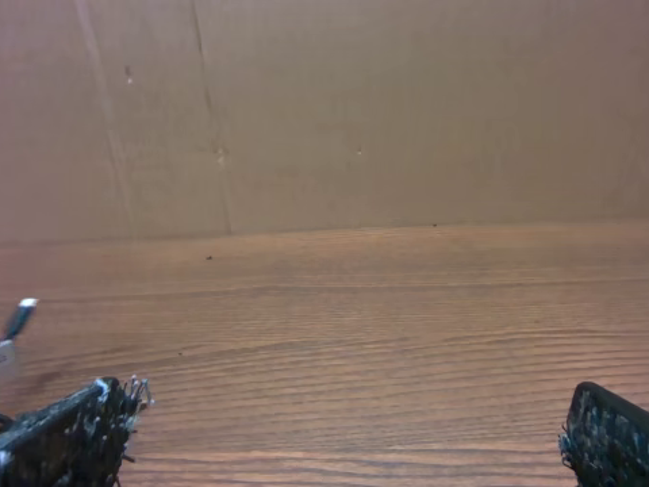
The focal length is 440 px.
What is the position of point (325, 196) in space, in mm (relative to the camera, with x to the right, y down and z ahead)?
(2, -66, 625)

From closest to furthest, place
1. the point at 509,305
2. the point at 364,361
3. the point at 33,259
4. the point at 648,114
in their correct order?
the point at 364,361 < the point at 509,305 < the point at 648,114 < the point at 33,259

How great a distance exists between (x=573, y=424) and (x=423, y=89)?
1.726 ft

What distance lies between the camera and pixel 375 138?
0.585 metres

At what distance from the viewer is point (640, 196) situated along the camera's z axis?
587mm

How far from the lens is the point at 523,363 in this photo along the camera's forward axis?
355 millimetres

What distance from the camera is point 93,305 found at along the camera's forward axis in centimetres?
50.5

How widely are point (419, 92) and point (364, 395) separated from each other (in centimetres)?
39.0

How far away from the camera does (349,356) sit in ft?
1.268

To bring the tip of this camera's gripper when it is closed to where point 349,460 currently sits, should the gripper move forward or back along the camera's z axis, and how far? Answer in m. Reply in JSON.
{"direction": "forward", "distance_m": 0.197}

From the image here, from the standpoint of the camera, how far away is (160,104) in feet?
1.936

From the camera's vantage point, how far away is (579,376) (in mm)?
336

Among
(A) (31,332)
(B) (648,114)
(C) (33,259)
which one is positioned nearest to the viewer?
(A) (31,332)

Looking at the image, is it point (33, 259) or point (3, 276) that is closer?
point (3, 276)

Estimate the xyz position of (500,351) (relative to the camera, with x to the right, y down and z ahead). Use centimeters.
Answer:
(15.4, 9.4, 37.2)

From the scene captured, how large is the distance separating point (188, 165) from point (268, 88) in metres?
0.156

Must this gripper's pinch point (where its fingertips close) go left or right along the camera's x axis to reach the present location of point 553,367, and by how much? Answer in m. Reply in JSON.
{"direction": "right", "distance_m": 0.182}

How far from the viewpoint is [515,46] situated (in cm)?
52.3

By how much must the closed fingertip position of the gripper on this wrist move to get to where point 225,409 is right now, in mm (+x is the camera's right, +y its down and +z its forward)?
(-83, 94, 251)

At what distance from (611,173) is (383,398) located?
0.478m

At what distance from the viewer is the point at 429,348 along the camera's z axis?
385 millimetres

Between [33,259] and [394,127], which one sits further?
[33,259]

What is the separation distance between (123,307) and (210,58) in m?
0.319

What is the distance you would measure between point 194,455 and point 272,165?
15.58 inches

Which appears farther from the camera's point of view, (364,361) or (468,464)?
(364,361)

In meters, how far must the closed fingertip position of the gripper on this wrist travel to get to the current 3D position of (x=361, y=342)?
0.314

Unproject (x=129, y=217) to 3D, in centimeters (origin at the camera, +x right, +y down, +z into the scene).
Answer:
(-28.3, -3.9, 66.1)
